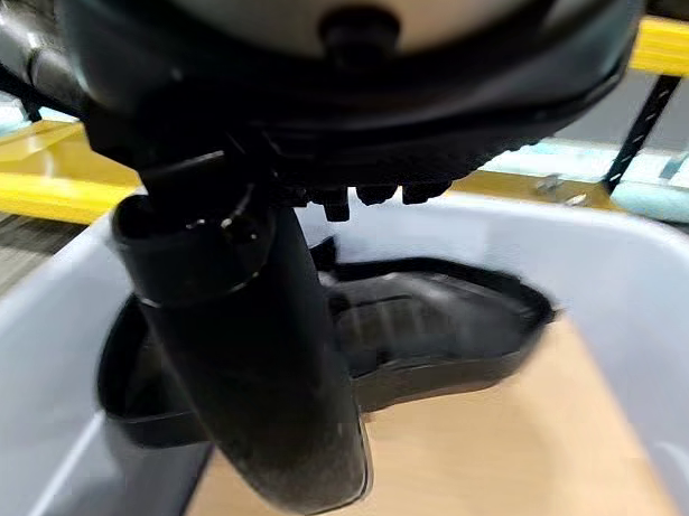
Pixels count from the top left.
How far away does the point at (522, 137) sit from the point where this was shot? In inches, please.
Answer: It's roughly 2.6 inches from the lens.
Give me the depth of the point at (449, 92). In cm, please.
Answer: That's 5.6 centimeters.
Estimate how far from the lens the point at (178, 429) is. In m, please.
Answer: Roughly 0.167 meters.
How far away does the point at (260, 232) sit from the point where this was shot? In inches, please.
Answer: 2.7 inches.
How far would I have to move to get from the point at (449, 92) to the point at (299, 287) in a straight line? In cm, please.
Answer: Around 4.8 centimeters.
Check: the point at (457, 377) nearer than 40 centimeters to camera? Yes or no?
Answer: Yes
